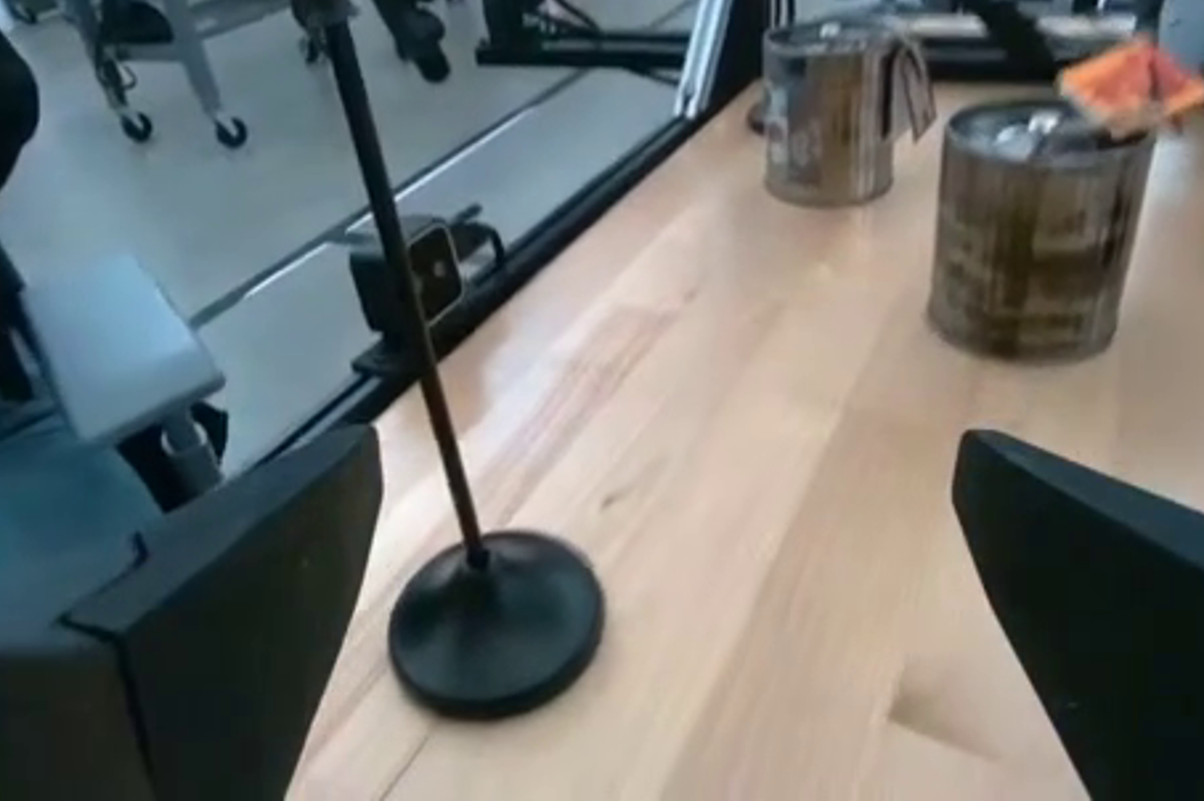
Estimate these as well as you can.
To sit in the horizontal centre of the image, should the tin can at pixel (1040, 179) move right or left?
left

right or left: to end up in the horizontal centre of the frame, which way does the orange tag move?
left

